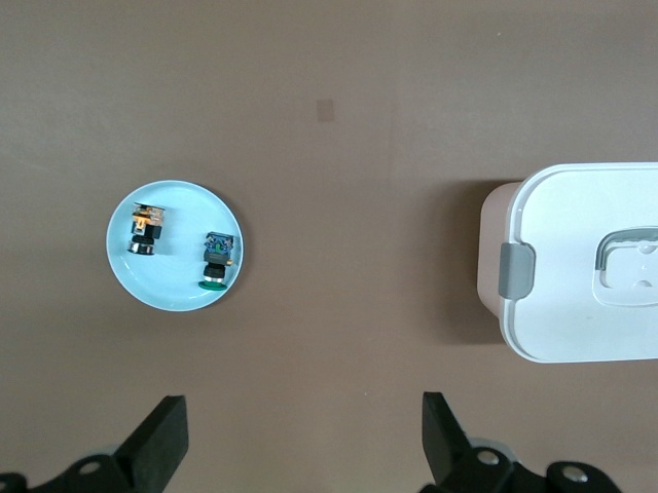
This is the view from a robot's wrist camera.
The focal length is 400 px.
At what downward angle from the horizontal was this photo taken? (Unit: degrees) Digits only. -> 80
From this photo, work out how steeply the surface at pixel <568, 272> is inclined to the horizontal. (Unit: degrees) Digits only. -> 0
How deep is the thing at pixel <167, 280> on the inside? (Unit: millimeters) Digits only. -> 16
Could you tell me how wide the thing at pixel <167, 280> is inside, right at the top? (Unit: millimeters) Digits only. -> 171
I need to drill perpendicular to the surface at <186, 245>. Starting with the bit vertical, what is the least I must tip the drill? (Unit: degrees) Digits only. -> 1
